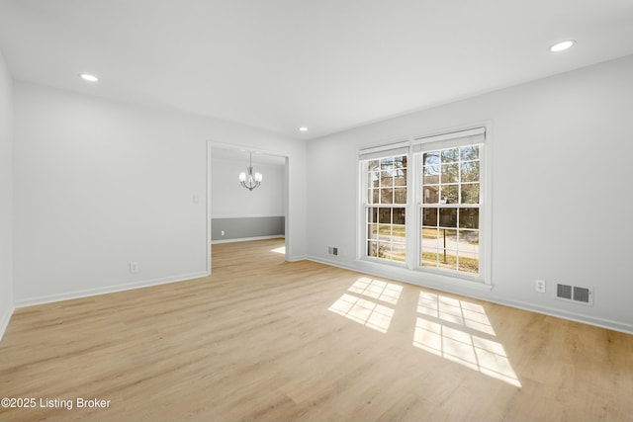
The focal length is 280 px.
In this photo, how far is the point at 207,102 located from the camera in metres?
3.90

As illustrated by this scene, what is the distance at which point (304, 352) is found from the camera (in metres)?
2.27

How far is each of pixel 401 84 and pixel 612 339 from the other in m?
3.19

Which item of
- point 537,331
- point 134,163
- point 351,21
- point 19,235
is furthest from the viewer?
point 134,163

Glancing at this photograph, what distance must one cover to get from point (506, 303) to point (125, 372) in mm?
3865

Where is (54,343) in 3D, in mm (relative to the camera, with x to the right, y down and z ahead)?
(-2241, 1135, 2404)

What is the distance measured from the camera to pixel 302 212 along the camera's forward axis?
6055mm

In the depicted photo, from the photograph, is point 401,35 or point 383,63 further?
point 383,63

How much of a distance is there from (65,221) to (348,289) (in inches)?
147

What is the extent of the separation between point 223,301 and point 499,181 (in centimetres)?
367

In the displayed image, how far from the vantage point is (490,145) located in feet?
11.3

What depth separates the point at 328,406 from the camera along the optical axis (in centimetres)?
165

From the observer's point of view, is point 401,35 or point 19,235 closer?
point 401,35

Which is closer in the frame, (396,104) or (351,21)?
(351,21)

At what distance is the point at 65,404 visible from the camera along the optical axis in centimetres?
166

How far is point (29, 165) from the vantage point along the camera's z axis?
10.7 ft

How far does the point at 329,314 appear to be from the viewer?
3.05 metres

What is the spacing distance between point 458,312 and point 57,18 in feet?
14.8

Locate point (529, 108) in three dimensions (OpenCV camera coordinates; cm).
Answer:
(240, -116, 316)

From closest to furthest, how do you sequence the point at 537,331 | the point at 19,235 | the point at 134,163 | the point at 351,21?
the point at 351,21, the point at 537,331, the point at 19,235, the point at 134,163

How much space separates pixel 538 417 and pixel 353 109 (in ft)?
12.3

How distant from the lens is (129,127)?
3.92 meters

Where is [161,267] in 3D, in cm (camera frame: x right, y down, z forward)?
(-233, 85, 422)
